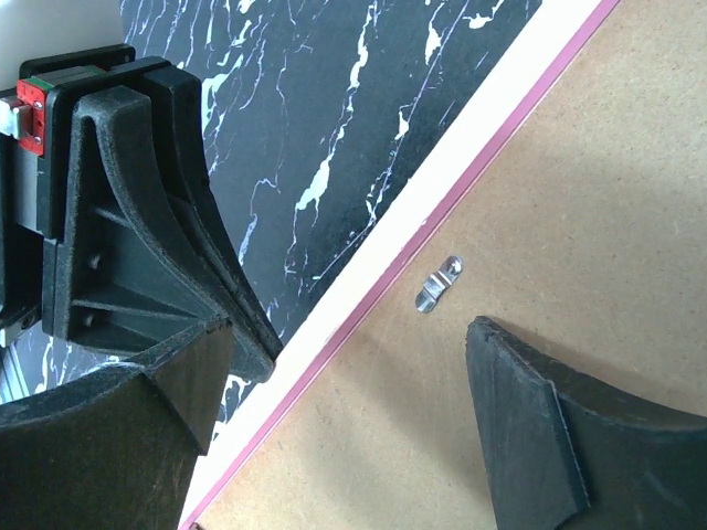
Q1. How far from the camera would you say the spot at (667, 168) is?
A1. 0.119 metres

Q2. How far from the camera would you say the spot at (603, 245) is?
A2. 0.128 metres

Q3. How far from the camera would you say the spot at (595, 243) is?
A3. 0.130 metres

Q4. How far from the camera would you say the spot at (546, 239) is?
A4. 0.139 metres

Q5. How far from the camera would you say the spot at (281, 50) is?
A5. 0.255 metres

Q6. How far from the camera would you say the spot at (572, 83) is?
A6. 0.137 metres

